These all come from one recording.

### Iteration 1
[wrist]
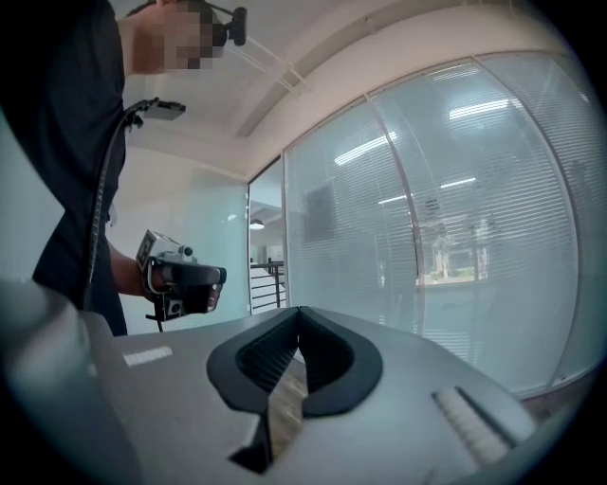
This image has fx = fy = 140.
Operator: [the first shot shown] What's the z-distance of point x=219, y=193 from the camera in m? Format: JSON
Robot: {"answer_m": 1.99}

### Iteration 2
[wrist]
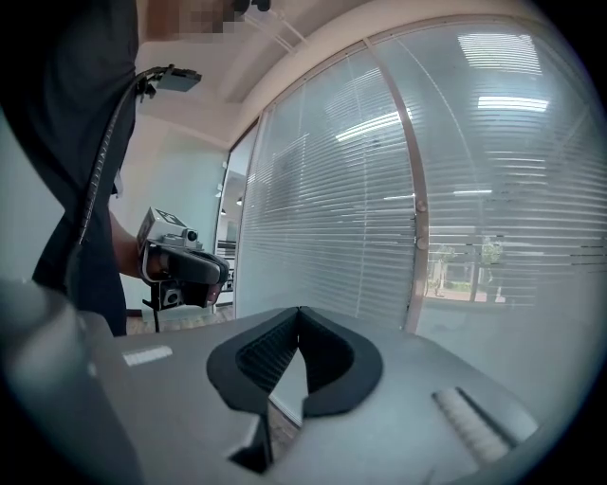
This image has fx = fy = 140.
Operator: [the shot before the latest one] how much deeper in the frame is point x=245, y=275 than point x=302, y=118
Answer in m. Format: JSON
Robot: {"answer_m": 0.60}
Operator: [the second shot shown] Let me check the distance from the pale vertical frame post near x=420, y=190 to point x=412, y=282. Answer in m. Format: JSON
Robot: {"answer_m": 0.27}

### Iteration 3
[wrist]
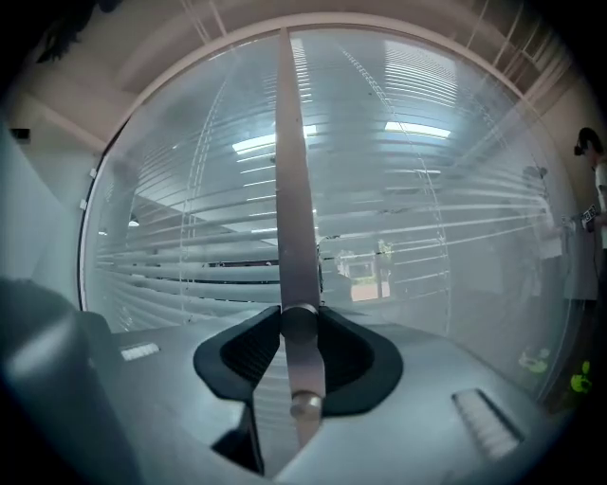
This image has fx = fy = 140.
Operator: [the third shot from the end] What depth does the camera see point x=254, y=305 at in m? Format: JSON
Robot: {"answer_m": 2.12}
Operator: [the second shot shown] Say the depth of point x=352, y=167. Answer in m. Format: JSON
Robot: {"answer_m": 0.52}
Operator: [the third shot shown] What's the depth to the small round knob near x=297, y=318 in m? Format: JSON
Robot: {"answer_m": 0.10}
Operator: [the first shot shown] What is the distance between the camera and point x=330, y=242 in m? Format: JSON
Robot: {"answer_m": 1.13}
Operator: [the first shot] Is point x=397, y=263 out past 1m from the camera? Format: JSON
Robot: {"answer": false}
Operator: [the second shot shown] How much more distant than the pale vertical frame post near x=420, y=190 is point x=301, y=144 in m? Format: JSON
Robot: {"answer_m": 0.41}
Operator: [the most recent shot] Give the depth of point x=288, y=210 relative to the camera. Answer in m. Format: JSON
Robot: {"answer_m": 0.13}
